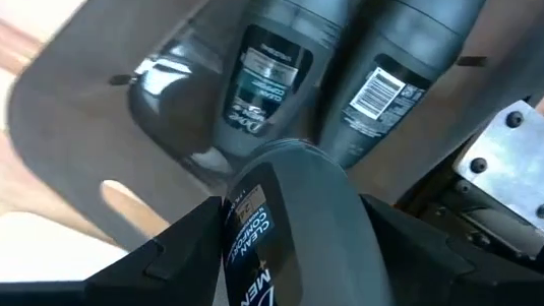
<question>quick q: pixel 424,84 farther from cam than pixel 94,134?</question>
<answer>No.</answer>
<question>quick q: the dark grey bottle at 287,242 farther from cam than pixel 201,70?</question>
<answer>No.</answer>
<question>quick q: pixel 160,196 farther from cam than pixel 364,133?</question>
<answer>Yes.</answer>
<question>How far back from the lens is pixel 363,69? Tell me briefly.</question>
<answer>The image puts pixel 363,69 at a depth of 15.8 centimeters.</answer>
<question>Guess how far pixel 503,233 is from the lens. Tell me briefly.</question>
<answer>The image puts pixel 503,233 at a depth of 14.2 centimeters.</answer>
